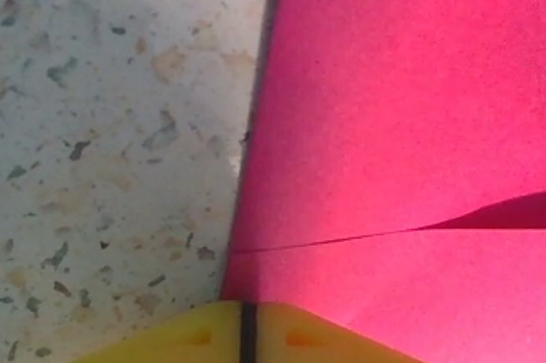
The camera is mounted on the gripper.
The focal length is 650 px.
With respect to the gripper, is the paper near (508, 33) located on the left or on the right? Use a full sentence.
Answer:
The lateral correction needed for the paper near (508, 33) is to the right.
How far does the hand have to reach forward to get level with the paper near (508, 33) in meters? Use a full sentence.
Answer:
The forward distance from the fingertips along the gripper's pointing direction to the paper near (508, 33) is 0.021 meters.
